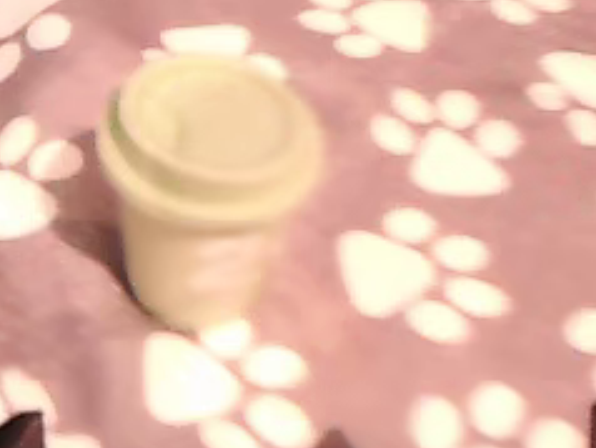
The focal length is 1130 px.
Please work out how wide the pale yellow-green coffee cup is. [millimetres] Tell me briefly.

Just about 33 millimetres.

